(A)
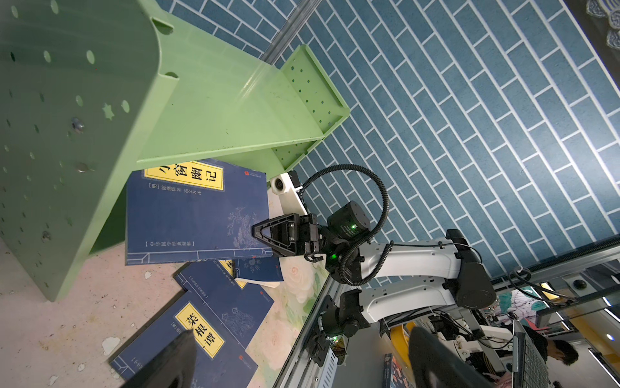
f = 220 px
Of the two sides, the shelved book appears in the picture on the left.
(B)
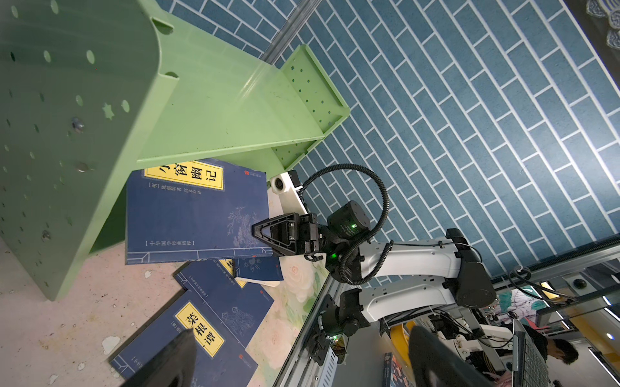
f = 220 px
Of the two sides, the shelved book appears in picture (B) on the left.
